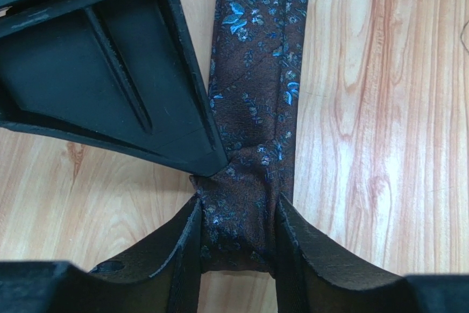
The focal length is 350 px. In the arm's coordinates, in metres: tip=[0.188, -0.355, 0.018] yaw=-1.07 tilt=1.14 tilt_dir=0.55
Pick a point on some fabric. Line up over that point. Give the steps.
Fabric: at (261, 4)
Spot straight below the gripper: (239, 203)
Offset right in the picture ≈ 0.011 m
Offset up in the picture ≈ 0.084 m
Picture right, in the arm's axes = (cos(yaw), sin(yaw)) = (cos(-1.07), sin(-1.07)) = (0.480, -0.877)
Picture up, in the arm's axes = (-sin(yaw), cos(yaw)) = (0.877, 0.480)
Move = offset right × picture right + offset up × picture up = 0.011 × (0.480, -0.877) + 0.084 × (0.877, 0.480) = (0.079, 0.031) m
New position = tip + move = (0.188, -0.355) + (0.079, 0.031) = (0.267, -0.324) m
Distance to move = √(0.079² + 0.031²) = 0.085 m
Lined up before the move (within 0.02 m)? 0.085 ≥ 0.02, so no
